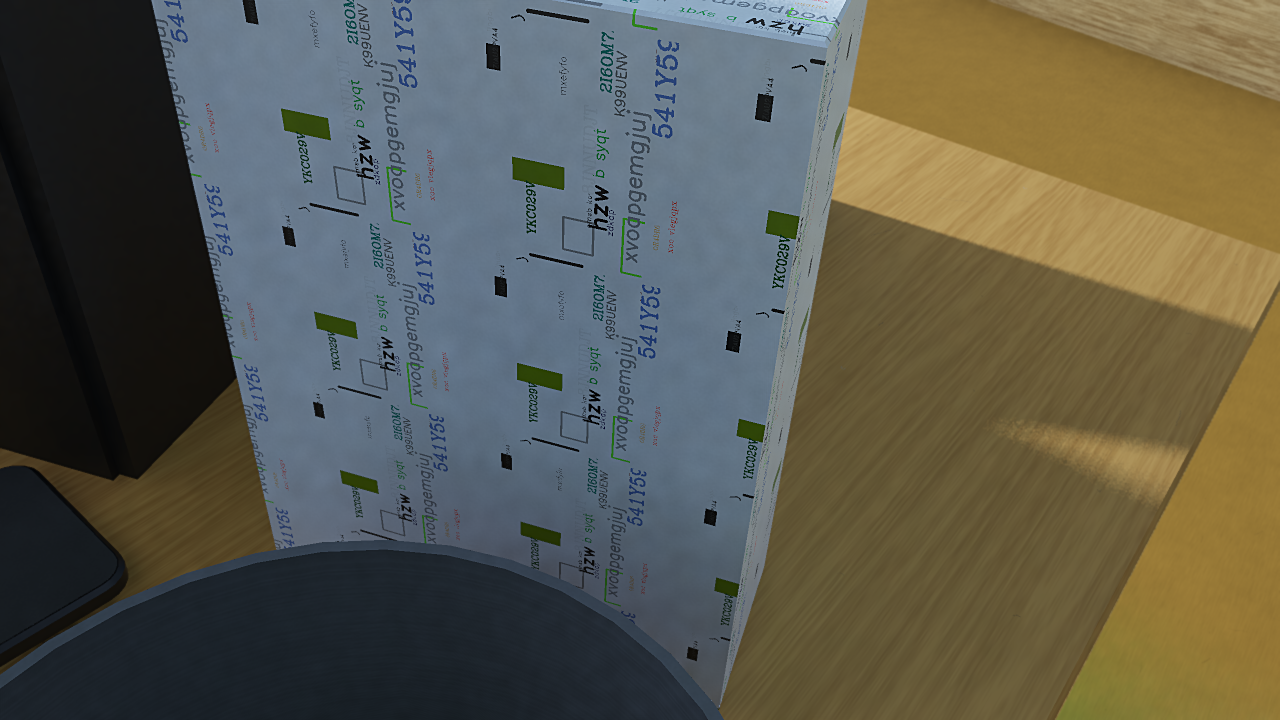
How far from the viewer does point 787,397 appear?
0.996 ft

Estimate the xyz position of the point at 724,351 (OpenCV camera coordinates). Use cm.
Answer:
(1.9, -0.2, 25.2)

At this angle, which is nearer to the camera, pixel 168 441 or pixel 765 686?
pixel 765 686

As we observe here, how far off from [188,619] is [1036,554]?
28.2 centimetres

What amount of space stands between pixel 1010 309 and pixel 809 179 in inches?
12.42

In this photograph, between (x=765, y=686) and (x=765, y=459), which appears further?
(x=765, y=686)

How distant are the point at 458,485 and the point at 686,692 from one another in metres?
0.11

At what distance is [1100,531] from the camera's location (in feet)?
1.31

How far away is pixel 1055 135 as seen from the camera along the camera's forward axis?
8.435 ft

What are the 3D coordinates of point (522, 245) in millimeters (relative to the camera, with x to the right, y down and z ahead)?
(-27, -26, 253)

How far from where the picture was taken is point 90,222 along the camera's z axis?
344 mm

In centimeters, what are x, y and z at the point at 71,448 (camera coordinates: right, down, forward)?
(-20.3, 3.2, 39.1)

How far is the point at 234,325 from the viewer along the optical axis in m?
0.30

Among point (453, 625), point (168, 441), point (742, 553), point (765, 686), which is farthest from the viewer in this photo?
point (168, 441)

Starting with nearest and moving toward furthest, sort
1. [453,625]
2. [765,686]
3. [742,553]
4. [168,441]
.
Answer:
1. [453,625]
2. [742,553]
3. [765,686]
4. [168,441]

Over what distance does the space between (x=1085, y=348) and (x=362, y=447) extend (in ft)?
1.08

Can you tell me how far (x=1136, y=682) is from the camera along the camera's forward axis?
136.6 cm

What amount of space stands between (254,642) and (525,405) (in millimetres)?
86

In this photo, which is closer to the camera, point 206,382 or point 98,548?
point 98,548

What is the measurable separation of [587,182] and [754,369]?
5.7cm

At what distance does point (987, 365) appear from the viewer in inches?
18.73

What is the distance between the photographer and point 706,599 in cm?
30.5

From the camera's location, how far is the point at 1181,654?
1.40 m
